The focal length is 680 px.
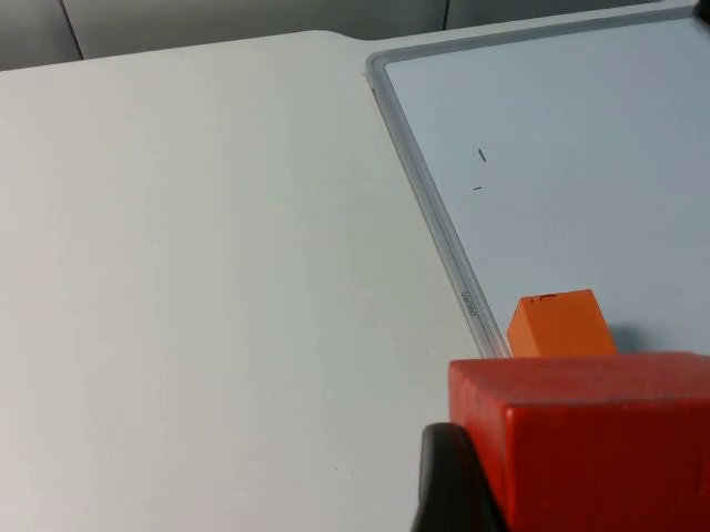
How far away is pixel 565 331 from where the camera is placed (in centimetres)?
42.9

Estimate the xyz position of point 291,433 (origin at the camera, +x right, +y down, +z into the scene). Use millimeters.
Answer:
(-44, 102, 447)

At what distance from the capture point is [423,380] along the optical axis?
47.0 centimetres

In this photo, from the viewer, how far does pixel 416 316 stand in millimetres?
499

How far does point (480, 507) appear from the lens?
85 mm

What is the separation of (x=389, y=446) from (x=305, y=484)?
5.9 centimetres

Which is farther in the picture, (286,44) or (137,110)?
(286,44)

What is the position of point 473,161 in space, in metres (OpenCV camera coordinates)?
(0.098, -0.100, 0.583)

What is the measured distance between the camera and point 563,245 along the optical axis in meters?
0.533

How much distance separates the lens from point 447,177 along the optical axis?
571 millimetres

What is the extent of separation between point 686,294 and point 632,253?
49 mm

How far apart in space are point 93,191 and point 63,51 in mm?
227

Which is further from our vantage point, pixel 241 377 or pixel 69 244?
pixel 69 244

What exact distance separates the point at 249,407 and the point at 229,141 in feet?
0.828

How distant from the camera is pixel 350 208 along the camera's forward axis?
55.6 cm

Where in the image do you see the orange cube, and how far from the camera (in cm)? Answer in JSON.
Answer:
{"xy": [560, 324], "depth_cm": 43.2}

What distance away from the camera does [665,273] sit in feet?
1.709

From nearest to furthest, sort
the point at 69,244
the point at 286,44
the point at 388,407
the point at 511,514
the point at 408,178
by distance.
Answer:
the point at 511,514
the point at 388,407
the point at 69,244
the point at 408,178
the point at 286,44
